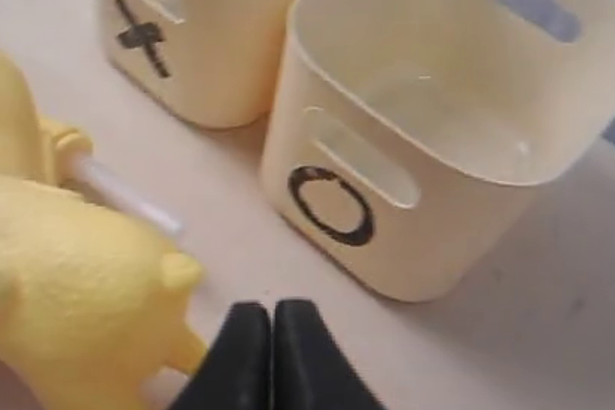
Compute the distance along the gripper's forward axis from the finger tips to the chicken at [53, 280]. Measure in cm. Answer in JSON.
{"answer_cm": 15.8}
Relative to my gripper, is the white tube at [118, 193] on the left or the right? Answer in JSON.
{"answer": "left"}
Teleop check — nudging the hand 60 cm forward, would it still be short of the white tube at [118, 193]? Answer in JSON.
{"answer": false}
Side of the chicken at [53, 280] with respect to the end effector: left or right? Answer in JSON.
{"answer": "left"}
